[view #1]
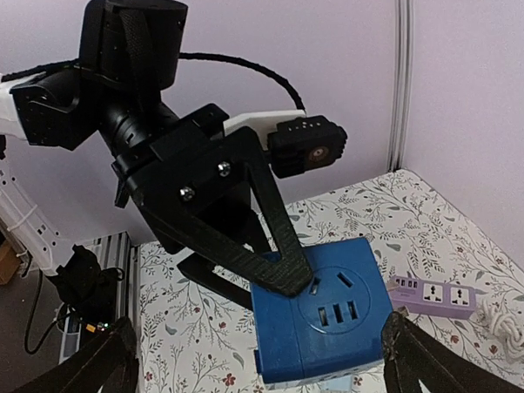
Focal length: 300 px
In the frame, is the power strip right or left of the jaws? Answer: right
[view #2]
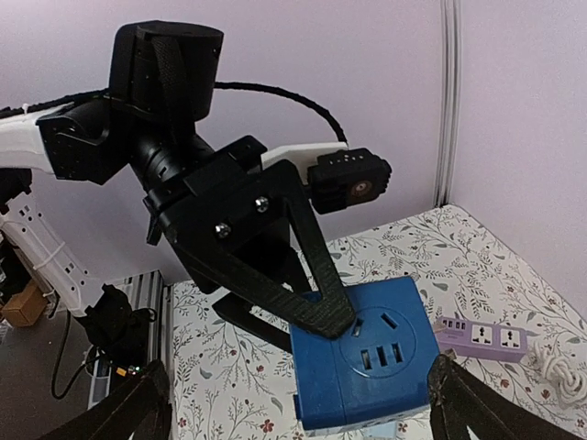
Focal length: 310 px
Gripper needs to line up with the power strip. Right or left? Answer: right
